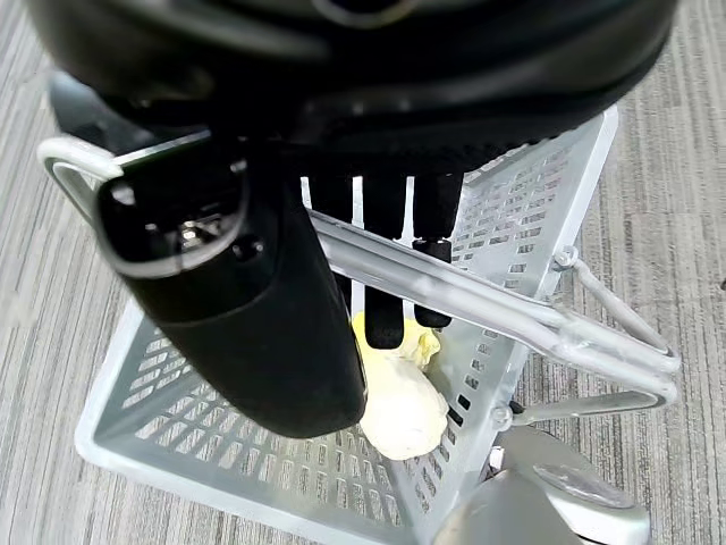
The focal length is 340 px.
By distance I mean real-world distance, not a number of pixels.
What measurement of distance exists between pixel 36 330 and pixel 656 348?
114.9cm

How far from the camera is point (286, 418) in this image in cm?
8.1

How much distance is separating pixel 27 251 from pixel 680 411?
1445mm

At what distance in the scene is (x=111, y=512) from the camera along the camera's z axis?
67.1 cm

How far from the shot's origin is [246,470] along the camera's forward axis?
0.841 ft

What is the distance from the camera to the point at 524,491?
22.3cm

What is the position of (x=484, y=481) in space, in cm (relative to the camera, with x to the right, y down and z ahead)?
(8.8, 14.3, 24.5)

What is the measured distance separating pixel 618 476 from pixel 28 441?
1.157m

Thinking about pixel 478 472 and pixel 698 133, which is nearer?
pixel 478 472

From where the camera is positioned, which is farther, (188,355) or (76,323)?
(76,323)

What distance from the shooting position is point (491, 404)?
0.233 metres

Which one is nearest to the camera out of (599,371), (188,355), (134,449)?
(188,355)

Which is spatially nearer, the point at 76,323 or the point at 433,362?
the point at 433,362

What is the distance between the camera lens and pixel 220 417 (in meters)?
0.289

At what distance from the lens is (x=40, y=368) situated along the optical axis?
80.1 cm

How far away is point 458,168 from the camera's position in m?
0.076

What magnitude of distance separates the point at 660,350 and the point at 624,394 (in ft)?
0.187

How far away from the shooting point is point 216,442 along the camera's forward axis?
0.875 feet

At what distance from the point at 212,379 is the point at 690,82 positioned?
0.901 meters

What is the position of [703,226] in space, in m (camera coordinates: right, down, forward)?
(0.550, -0.089, 0.546)

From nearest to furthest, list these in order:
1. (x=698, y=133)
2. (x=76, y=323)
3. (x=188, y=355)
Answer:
(x=188, y=355) → (x=698, y=133) → (x=76, y=323)

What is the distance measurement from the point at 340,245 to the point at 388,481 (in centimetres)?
26.3

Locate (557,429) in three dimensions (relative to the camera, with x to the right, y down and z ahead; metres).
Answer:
(0.302, 0.227, 0.528)
